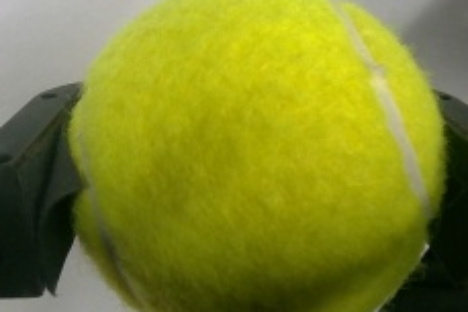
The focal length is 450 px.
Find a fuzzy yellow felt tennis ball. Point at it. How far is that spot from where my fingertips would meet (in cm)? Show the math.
Where the fingertips would meet: at (240, 121), depth ≈ 10.8 cm
Fuzzy yellow felt tennis ball: at (254, 162), depth ≈ 5.2 cm
Forward = object depth − fingertip depth = 5.2 − 10.8 = -5.6 cm
Right of the fingertips ≈ -0.1 cm
Down from the fingertips ≈ 0.7 cm
Straight-line distance = √(forward² + right² + down²) = √((-5.6)² + (-0.1)² + 0.7²) = 5.6 cm
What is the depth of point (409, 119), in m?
0.06
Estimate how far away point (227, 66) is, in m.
0.05
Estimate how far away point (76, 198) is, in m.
0.07
